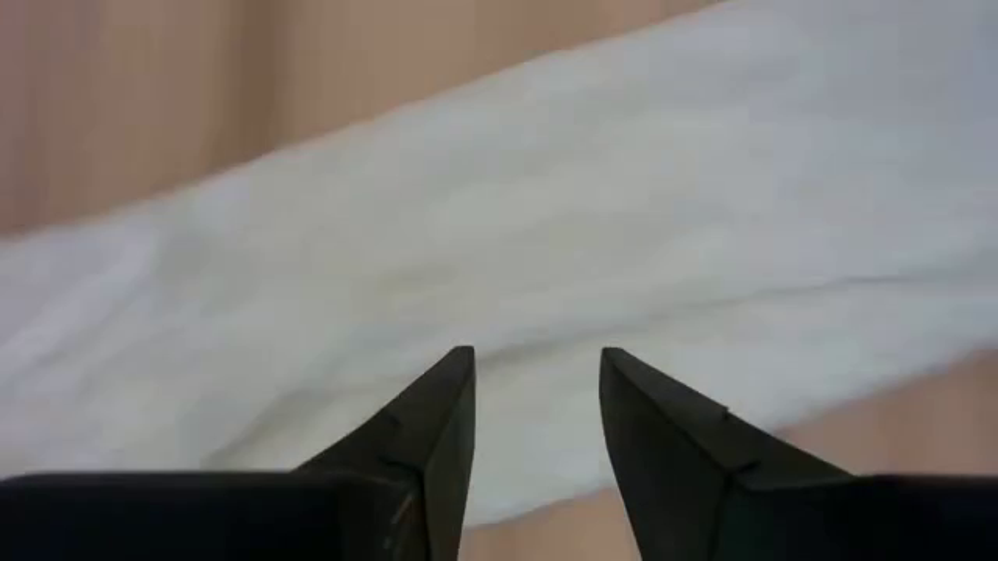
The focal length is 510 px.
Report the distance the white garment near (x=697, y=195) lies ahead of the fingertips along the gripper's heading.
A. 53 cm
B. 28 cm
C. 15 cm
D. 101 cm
C. 15 cm
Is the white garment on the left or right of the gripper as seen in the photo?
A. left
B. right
B. right
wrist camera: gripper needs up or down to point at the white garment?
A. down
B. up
B. up
